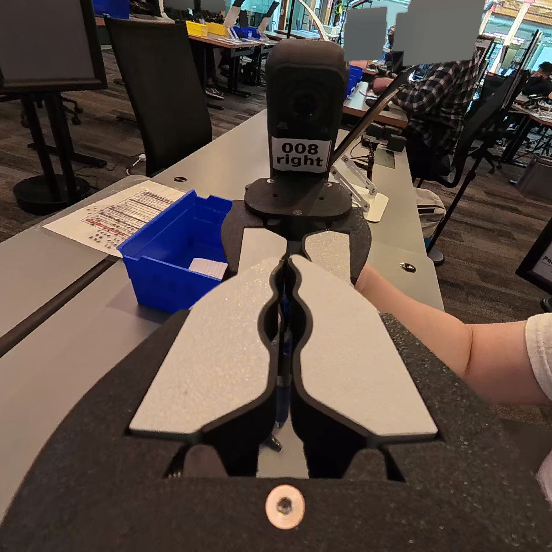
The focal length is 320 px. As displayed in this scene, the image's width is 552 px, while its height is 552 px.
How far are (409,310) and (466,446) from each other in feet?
1.017

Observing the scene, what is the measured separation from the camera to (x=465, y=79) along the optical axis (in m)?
1.750

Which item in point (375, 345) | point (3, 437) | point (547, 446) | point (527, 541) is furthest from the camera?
point (547, 446)

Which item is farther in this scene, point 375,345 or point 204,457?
point 375,345

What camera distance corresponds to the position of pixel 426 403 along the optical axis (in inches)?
2.69

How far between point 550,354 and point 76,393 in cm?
51.4

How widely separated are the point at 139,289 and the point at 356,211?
35.6cm

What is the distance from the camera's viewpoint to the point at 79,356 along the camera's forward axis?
0.406 metres

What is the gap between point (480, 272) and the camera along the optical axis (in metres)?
2.116

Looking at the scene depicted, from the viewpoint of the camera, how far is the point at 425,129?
1.919m

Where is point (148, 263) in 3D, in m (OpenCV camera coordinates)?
(-0.160, -0.016, 0.417)

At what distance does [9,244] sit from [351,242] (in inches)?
23.52

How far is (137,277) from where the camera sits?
0.445 m

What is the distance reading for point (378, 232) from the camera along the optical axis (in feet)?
2.837

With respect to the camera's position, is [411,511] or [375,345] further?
[375,345]

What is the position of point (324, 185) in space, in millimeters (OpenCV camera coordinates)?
(35, -64, 228)

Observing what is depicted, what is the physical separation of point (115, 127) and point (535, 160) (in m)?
4.402

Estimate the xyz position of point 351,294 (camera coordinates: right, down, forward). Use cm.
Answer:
(2.5, 0.6, 10.3)

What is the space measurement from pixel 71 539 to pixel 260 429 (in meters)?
0.037

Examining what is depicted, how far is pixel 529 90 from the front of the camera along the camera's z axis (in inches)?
159.12

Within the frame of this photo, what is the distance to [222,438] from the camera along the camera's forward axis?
66 mm

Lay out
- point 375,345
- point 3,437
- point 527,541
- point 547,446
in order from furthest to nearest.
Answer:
point 547,446 > point 3,437 > point 375,345 > point 527,541
